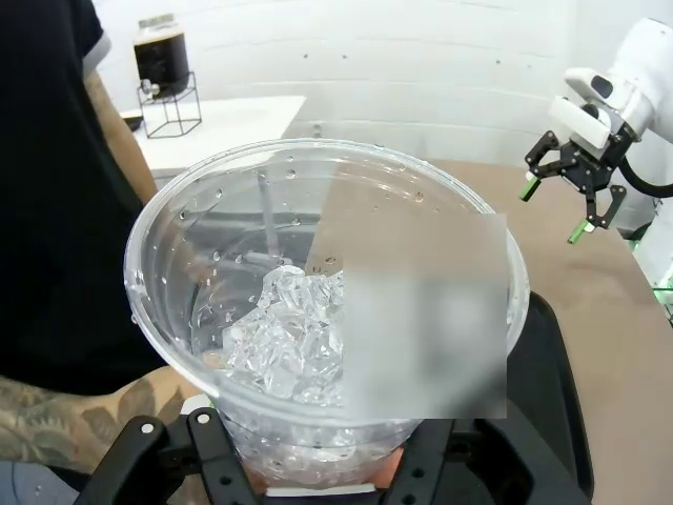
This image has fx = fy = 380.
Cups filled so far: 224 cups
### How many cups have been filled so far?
224 cups

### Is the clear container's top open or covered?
Open

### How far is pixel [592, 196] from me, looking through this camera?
392mm.

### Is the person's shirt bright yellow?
No, the shirt is black.

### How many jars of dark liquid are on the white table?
One

